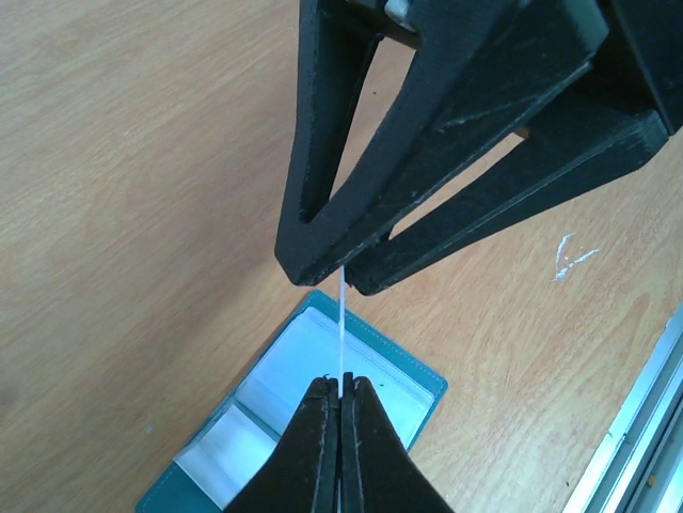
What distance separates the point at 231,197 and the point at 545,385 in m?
0.251

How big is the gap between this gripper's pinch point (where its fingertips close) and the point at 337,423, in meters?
0.017

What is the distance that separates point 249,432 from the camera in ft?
0.761

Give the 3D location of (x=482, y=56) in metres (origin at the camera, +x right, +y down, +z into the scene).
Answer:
(0.020, -0.027, 0.057)

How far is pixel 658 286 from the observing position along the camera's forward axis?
297mm

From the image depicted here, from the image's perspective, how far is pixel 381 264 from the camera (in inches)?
4.49

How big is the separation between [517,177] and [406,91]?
3.8 cm

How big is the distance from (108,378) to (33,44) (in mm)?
324

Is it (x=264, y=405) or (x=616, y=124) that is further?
(x=264, y=405)

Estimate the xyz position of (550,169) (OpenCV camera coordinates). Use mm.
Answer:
(46, -18, 89)

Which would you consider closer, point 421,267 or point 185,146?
point 421,267

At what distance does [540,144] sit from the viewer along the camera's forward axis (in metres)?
0.091

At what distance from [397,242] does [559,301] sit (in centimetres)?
22.7

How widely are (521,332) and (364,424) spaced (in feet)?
0.781

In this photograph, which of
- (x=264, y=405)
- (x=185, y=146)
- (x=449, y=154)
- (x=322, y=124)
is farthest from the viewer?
(x=185, y=146)

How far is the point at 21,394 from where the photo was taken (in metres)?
0.244

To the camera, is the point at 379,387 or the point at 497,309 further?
the point at 497,309

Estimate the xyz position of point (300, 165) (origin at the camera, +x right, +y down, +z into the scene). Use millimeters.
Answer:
(-9, -21, 102)

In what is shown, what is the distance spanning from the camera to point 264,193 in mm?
315

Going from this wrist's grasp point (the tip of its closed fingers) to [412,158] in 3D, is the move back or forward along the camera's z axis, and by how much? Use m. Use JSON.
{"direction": "back", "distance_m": 0.023}

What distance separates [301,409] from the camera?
7.6 cm

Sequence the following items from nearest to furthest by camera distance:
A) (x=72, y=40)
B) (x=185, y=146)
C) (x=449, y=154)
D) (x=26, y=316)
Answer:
1. (x=449, y=154)
2. (x=26, y=316)
3. (x=185, y=146)
4. (x=72, y=40)

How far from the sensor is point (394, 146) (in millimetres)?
74

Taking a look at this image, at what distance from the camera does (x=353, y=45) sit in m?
0.097

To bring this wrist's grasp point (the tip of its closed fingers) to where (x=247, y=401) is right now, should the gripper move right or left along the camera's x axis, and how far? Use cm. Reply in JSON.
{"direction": "left", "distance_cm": 5.3}

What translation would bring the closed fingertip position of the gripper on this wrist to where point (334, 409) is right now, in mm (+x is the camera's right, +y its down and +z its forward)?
(-1, -3, -14)

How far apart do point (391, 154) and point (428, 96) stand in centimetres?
1.3
